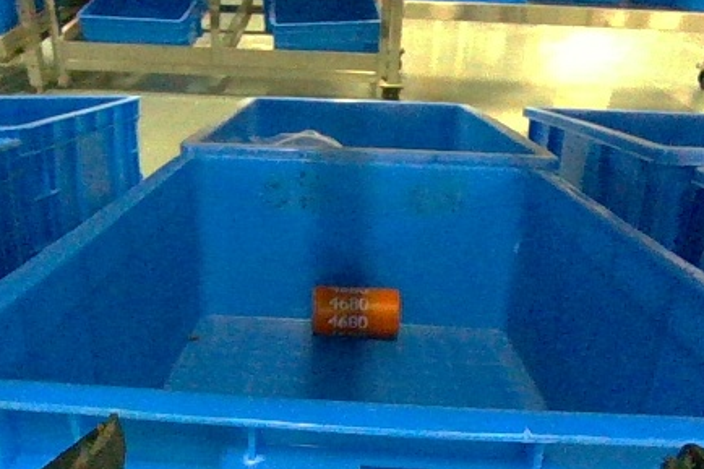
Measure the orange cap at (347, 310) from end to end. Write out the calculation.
Real size ≈ 7.5 cm
Edges: (314, 309), (400, 314)
Apparent size = √((400 − 314)² + (314 − 309)²) = 86 px
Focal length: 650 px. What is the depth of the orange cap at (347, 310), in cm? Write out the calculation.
Distance from the camera = focal length × real size ÷ apparent size = 650 × 7.5 ÷ 86 = 56.7 cm
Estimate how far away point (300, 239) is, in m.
0.595
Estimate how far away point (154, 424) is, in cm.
19.0
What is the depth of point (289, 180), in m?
0.576
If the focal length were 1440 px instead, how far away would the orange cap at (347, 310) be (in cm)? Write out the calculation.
Distance from the camera = focal length × real size ÷ apparent size = 1440 × 7.5 ÷ 86 = 125.6 cm
